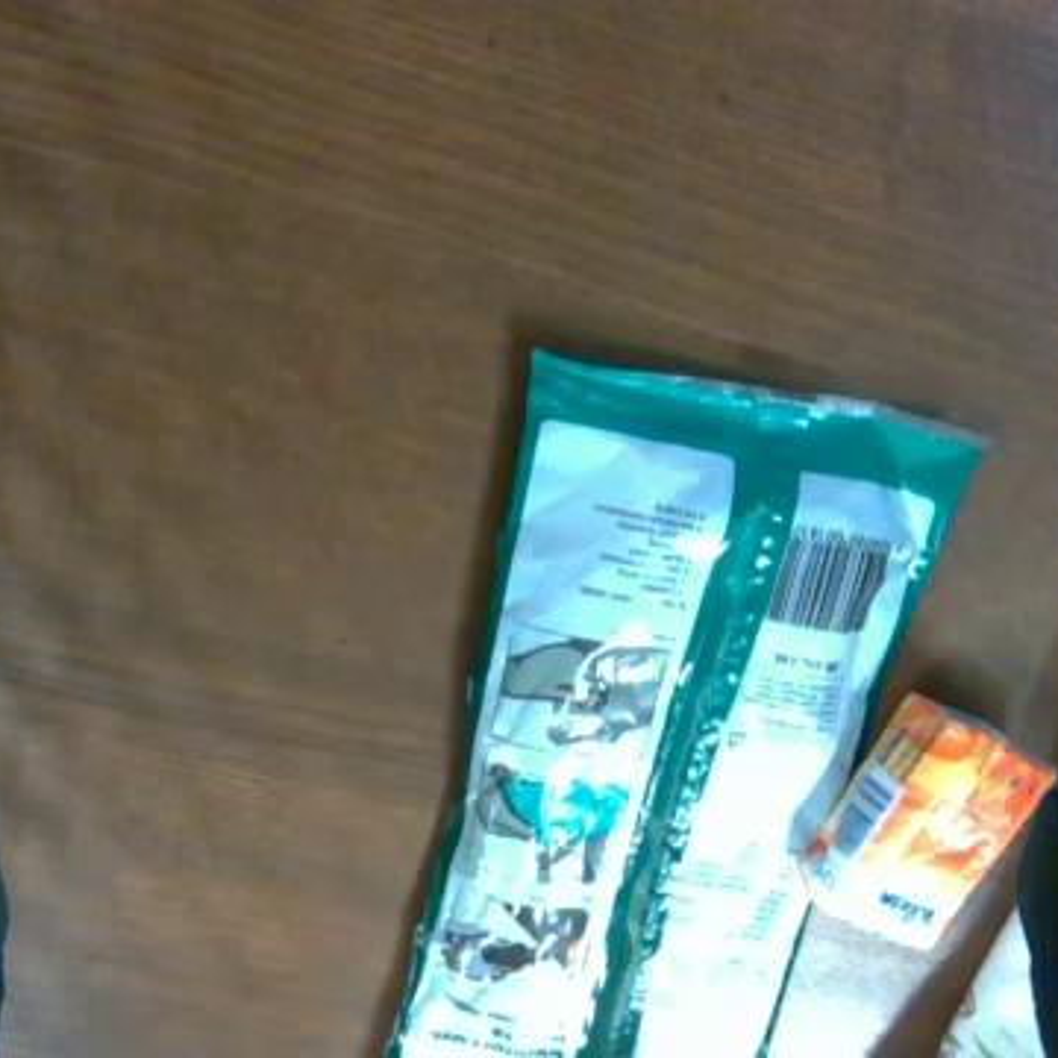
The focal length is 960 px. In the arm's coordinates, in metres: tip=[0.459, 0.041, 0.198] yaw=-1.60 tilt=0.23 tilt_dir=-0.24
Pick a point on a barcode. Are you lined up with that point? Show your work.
Barcode: at (830, 577)
Spot straight below the gripper: (456, 493)
Gap right in the image ≈ 0.113 m
Gap up in the image ≈ -0.023 m
Image right, in the arm's axes = (cos(yaw), sin(yaw)) = (cos(-1.60), sin(-1.60)) = (-0.029, -1.000)
Image up, in the arm's axes = (-sin(yaw), cos(yaw)) = (1.000, -0.029)
Move = gap right × image right + gap up × image up = 0.113 × (-0.029, -1.000) + (-0.023) × (1.000, -0.029) = (-0.026, -0.112) m
Target = tip + move = (0.459, 0.041) + (-0.026, -0.112) = (0.433, -0.071) m
Distance to move = √((-0.026)² + (-0.112)²) = 0.115 m
Lined up (within 0.02 m)? 0.115 ≥ 0.02, so no
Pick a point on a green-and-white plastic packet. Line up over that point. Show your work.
Green-and-white plastic packet: at (733, 509)
Spot straight below the gripper: (456, 493)
Gap right in the image ≈ 0.081 m
Gap up in the image ≈ -0.001 m
Image right, in the arm's axes = (cos(yaw), sin(yaw)) = (cos(-1.60), sin(-1.60)) = (-0.029, -1.000)
Image up, in the arm's axes = (-sin(yaw), cos(yaw)) = (1.000, -0.029)
Move = gap right × image right + gap up × image up = 0.081 × (-0.029, -1.000) + (-0.001) × (1.000, -0.029) = (-0.003, -0.081) m
Target = tip + move = (0.459, 0.041) + (-0.003, -0.081) = (0.456, -0.040) m
Distance to move = √((-0.003)² + (-0.081)²) = 0.081 m
Already lined up (within 0.02 m)? 0.081 ≥ 0.02, so no
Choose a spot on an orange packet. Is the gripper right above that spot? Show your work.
Orange packet: at (941, 794)
Spot straight below the gripper: (456, 493)
Gap right in the image ≈ 0.152 m
Gap up in the image ≈ -0.090 m
Image right, in the arm's axes = (cos(yaw), sin(yaw)) = (cos(-1.60), sin(-1.60)) = (-0.029, -1.000)
Image up, in the arm's axes = (-sin(yaw), cos(yaw)) = (1.000, -0.029)
Move = gap right × image right + gap up × image up = 0.152 × (-0.029, -1.000) + (-0.090) × (1.000, -0.029) = (-0.094, -0.149) m
Target = tip + move = (0.459, 0.041) + (-0.094, -0.149) = (0.365, -0.108) m
Distance to move = √((-0.094)² + (-0.149)²) = 0.176 m
Lined up (within 0.02 m)? 0.176 ≥ 0.02, so no
